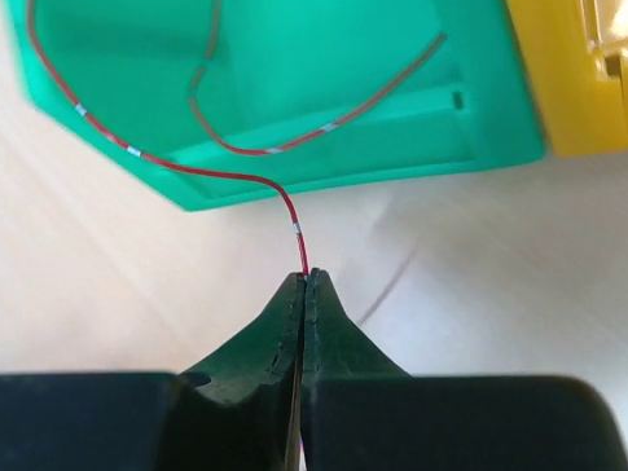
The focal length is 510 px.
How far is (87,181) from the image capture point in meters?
0.257

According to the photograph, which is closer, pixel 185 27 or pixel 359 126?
pixel 359 126

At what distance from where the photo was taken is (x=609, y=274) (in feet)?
0.468

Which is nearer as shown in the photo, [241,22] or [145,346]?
[241,22]

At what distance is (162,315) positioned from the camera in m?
0.247

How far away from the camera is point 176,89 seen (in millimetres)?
170

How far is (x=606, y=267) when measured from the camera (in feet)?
0.468

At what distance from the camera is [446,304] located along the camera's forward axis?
171mm

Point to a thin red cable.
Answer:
[297, 236]

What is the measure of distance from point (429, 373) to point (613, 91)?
11.7 centimetres

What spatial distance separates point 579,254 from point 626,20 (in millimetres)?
64

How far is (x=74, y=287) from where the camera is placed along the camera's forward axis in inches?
11.08

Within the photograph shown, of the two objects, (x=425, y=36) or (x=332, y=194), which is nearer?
(x=425, y=36)

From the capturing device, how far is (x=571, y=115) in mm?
102

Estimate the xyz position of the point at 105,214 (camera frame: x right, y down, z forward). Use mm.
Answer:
(-103, -11, 255)

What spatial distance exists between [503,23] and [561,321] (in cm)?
9.8

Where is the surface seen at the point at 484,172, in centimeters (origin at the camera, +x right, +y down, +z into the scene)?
(5.2, -1.9, 15.5)

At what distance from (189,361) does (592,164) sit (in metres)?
0.188
